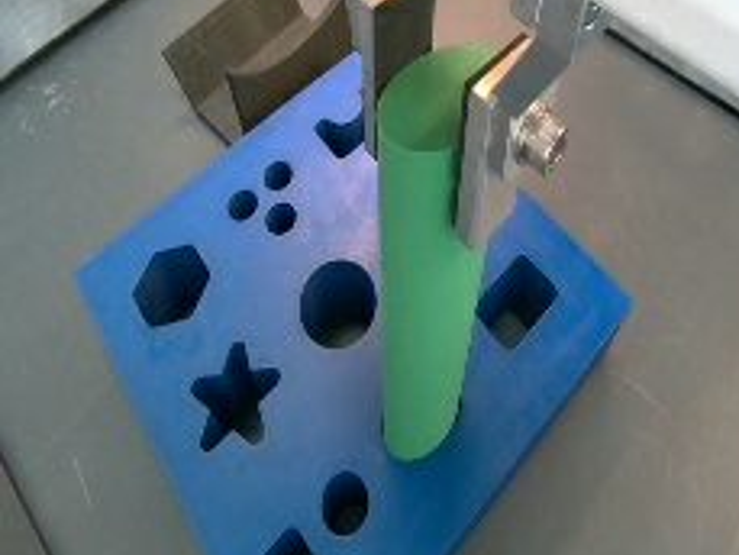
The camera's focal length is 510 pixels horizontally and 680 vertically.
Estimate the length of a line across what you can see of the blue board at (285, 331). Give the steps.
Physical span ≈ 23.0 cm
Edges: (159, 211), (479, 516)
Apparent span = √((479 - 159)² + (516 - 211)²) = 442 px
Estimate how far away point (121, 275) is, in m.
0.29
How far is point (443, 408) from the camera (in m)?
0.22
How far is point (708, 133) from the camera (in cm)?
39.5
